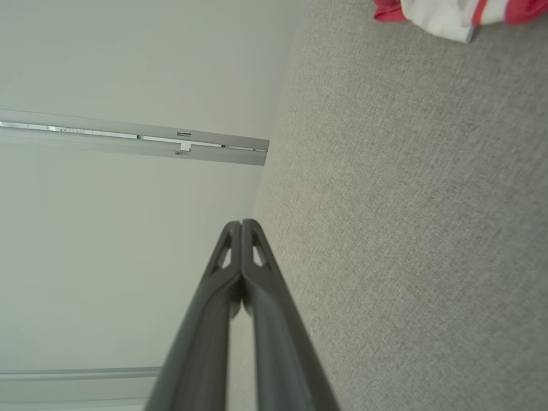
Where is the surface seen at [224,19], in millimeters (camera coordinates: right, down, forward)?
(-103, -391, 613)

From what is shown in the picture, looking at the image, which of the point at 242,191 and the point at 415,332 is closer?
the point at 415,332

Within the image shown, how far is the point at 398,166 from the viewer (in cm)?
19.0

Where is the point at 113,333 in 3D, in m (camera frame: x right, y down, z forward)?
(-0.558, 0.450, 0.967)

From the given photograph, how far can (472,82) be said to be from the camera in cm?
15.1

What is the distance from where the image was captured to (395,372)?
7.21 inches

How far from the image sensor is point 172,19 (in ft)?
1.898

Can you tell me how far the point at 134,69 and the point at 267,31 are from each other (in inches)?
11.90

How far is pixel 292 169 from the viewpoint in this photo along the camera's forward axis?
1.098ft

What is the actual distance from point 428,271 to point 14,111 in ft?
2.564

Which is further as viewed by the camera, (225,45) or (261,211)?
(225,45)

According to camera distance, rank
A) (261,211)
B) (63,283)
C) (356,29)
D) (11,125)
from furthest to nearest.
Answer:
(63,283) > (11,125) > (261,211) > (356,29)

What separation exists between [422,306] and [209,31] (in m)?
0.652

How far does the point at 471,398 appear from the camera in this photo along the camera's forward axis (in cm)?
14.5

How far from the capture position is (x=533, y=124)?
5.03 inches

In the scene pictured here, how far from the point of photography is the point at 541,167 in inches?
4.93

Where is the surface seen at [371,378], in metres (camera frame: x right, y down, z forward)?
(0.062, 0.111, 0.200)

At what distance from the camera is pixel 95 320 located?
0.912 metres

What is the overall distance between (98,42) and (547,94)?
68.9 cm

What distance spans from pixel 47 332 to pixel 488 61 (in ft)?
3.994

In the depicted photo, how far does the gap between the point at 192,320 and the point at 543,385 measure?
140mm

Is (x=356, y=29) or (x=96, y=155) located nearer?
(x=356, y=29)

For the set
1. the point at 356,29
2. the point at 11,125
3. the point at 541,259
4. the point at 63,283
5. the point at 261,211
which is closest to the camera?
the point at 541,259
